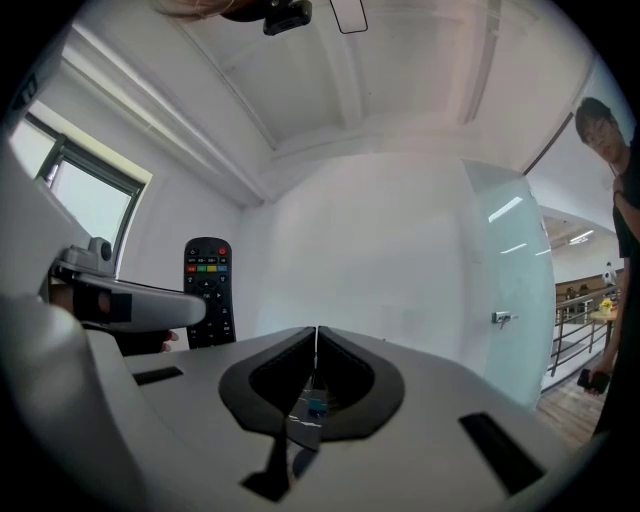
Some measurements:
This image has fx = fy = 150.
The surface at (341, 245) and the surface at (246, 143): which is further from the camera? the surface at (246, 143)
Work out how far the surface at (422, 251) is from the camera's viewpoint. 98 cm
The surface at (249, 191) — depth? 145 cm
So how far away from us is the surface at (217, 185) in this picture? 134 cm
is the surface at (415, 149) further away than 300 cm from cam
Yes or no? no
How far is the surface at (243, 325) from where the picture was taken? 133 cm
